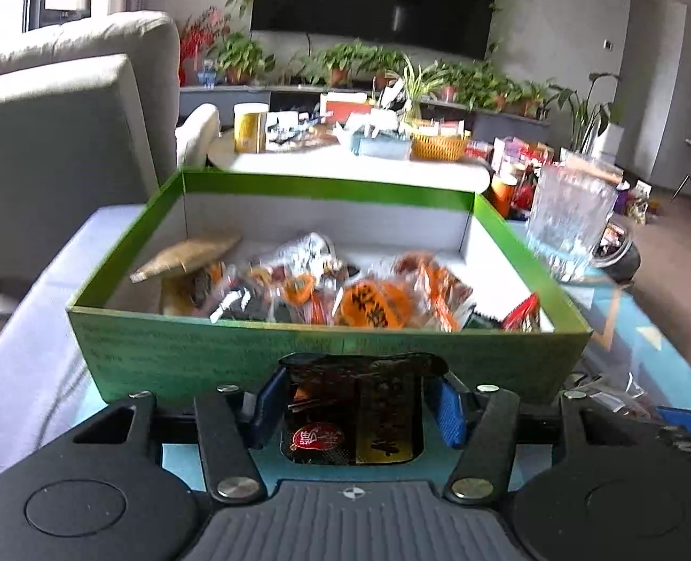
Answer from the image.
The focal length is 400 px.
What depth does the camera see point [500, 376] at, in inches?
around 7.8 in
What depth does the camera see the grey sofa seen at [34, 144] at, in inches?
around 16.6 in
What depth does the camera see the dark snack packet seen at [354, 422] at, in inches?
around 5.1 in
